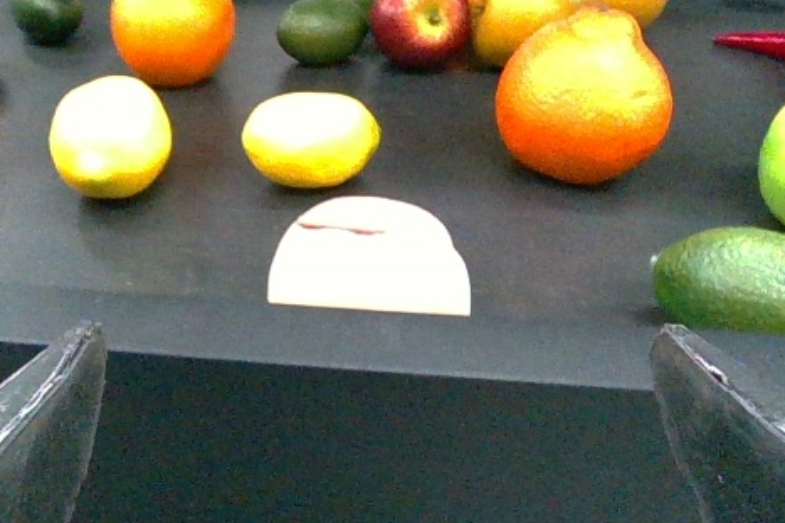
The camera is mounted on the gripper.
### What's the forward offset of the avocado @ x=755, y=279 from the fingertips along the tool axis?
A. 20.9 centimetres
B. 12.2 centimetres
B

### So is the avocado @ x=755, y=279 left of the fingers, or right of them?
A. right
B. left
A

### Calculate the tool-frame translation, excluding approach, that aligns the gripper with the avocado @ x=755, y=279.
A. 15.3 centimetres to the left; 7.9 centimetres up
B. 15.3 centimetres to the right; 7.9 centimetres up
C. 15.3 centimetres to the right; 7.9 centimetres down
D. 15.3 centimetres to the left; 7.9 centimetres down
C

